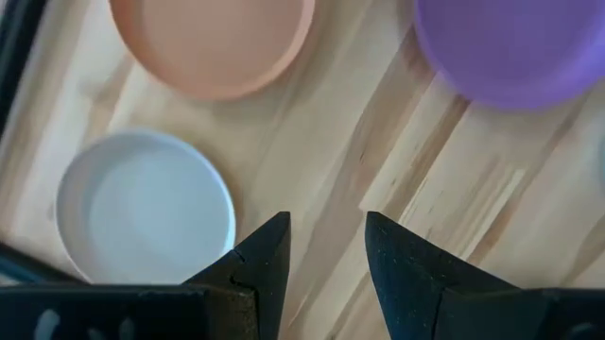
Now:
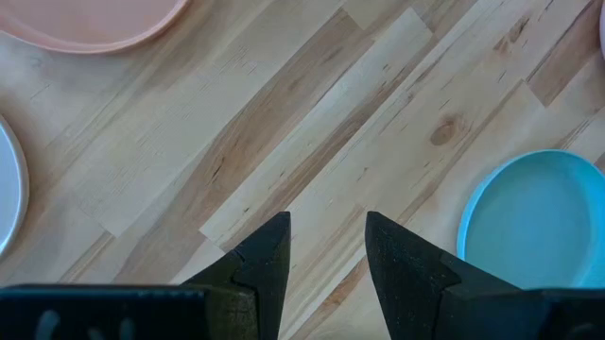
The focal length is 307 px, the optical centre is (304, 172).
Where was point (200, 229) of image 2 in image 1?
[359, 206]
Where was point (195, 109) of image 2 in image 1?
[332, 110]
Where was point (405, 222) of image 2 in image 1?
[544, 159]
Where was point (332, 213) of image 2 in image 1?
[470, 168]
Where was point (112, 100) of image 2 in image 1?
[270, 122]
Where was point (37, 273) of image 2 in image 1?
hidden
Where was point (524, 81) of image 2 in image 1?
out of view
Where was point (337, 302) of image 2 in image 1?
[491, 243]
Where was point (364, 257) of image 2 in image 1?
[508, 200]
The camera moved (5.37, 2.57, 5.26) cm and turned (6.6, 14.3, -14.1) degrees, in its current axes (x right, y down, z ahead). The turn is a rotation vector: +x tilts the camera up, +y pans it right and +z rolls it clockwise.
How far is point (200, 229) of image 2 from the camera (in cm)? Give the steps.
In image 1: (359, 206)
Lens distortion: small
With the camera's turn undone = (359, 206) rotated by (-6.6, -14.3, 14.1) degrees = (268, 245)
Parallax in x = 268 - 200 = 68 px
Pixels from centre = 268 - 304 = -36 px
Depth = (focal length * move right - pixels from centre * move ahead) / parallax = (307 * 5.37 - (-36) * 5.26) / 68 = (1648.59 - (-189.36)) / 68 = 1837.95 / 68 = 27.0 cm
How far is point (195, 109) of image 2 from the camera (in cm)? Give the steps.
In image 1: (332, 110)
Lens distortion: small
With the camera's turn undone = (332, 110) rotated by (-6.6, -14.3, 14.1) degrees = (266, 145)
Parallax in x = 266 - 195 = 71 px
Pixels from centre = 266 - 304 = -38 px
Depth = (focal length * move right - pixels from centre * move ahead) / parallax = (307 * 5.37 - (-38) * 5.26) / 71 = (1648.59 - (-199.88)) / 71 = 1848.47 / 71 = 26.0 cm
